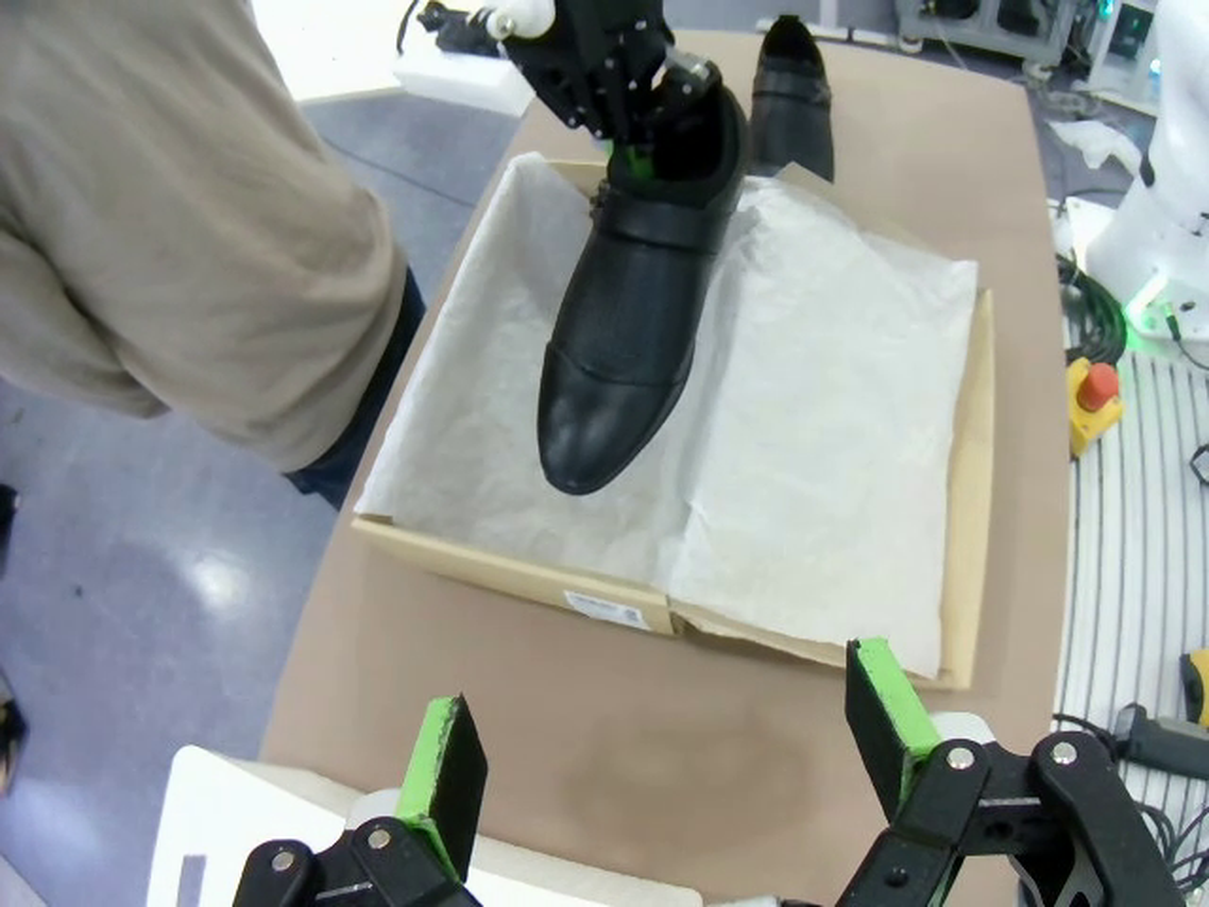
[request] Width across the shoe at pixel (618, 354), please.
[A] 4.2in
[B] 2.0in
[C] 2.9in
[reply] C
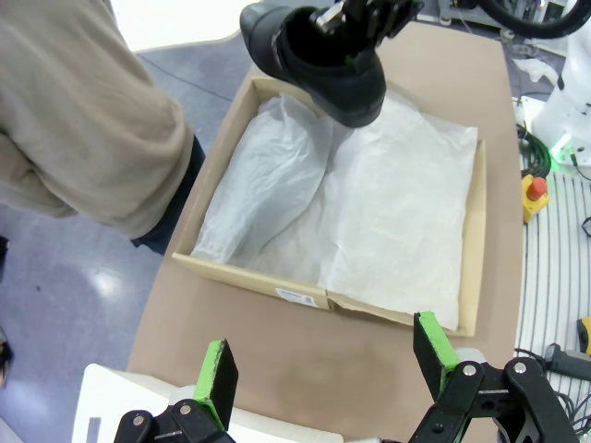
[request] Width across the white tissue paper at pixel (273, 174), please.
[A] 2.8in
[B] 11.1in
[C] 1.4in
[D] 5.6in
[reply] D
